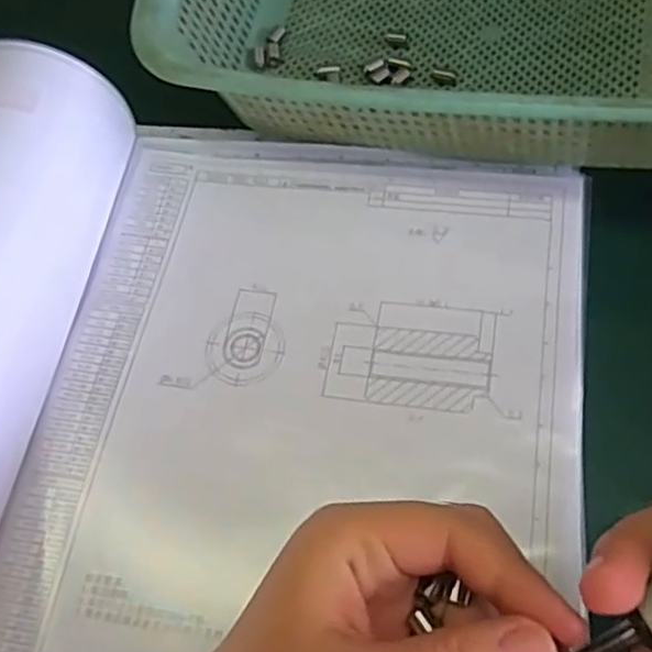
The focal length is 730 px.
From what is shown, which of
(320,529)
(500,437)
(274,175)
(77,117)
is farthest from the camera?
(274,175)

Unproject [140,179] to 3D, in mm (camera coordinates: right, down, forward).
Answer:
(-88, -71, 354)

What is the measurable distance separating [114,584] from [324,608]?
0.111m

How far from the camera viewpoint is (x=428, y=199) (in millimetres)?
326

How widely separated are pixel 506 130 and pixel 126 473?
207 mm

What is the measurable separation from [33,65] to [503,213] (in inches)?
8.19

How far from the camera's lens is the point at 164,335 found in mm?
320

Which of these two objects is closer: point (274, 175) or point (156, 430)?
point (156, 430)

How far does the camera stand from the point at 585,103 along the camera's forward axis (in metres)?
0.253

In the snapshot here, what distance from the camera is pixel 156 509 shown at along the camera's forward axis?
290 millimetres

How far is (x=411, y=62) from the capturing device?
1.235ft

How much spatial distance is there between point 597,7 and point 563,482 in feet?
0.800

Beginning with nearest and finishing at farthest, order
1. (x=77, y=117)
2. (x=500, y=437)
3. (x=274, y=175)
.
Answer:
(x=500, y=437) < (x=77, y=117) < (x=274, y=175)

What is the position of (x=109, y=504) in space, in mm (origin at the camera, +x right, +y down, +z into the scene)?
(-82, 67, 293)

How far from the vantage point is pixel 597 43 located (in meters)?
0.347

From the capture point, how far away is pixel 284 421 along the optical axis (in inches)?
11.68

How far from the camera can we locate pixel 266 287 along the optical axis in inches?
12.71

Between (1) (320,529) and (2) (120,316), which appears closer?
(1) (320,529)

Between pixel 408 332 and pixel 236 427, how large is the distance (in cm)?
7.9

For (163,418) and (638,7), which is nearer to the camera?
(163,418)

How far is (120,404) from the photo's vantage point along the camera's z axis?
12.10 inches

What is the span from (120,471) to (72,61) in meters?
0.174

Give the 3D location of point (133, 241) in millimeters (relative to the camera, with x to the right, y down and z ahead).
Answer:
(-88, -40, 341)
